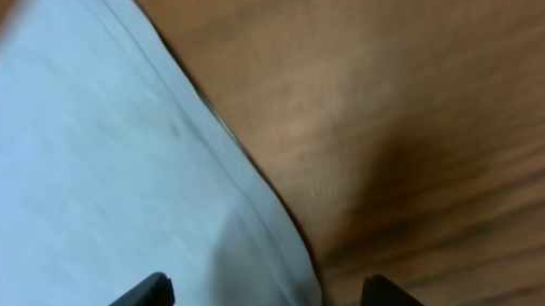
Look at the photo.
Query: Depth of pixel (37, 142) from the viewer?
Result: around 14.8 cm
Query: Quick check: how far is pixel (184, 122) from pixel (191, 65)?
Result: around 2.1 cm
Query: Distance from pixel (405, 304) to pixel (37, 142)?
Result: around 15.5 cm
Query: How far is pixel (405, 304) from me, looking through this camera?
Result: around 7.2 cm
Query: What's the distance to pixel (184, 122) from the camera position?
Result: around 13.3 cm
